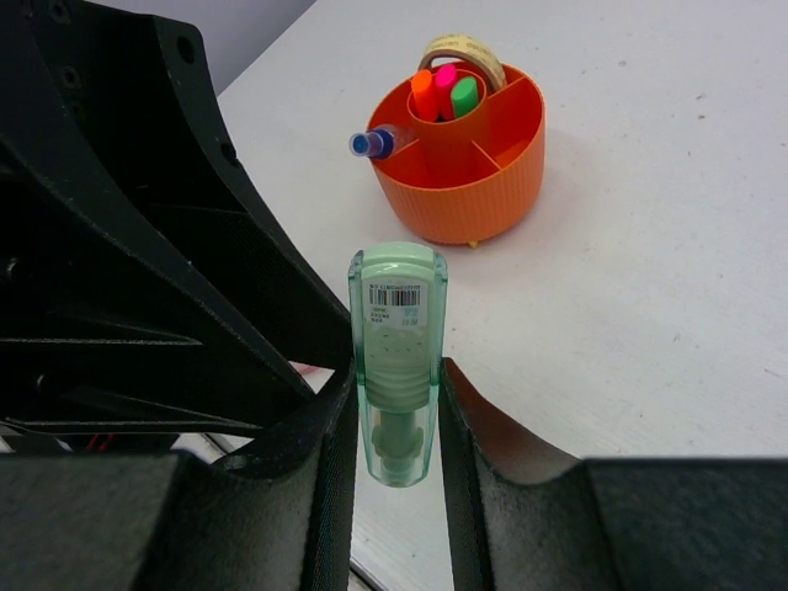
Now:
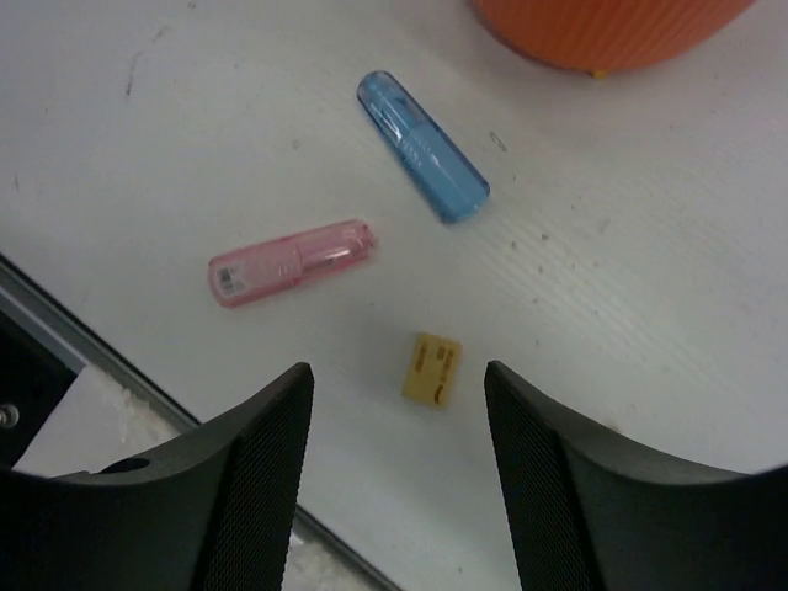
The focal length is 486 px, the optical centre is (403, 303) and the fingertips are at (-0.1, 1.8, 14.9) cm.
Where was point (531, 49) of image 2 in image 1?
[432, 237]
